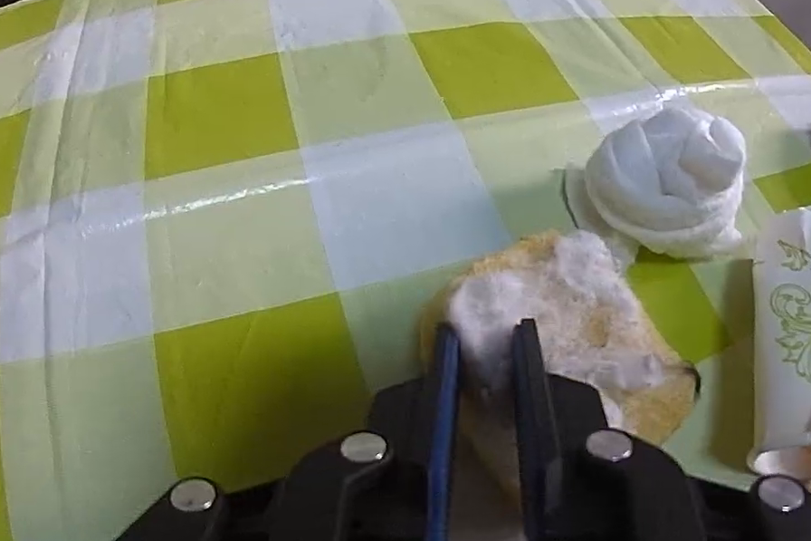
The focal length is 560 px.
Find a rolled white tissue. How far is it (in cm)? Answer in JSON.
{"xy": [672, 175], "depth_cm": 15.8}
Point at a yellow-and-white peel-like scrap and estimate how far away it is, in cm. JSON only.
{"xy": [581, 333], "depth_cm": 13.0}
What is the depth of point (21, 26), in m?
0.200
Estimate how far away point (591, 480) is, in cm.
7.5
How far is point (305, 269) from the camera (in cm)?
15.6
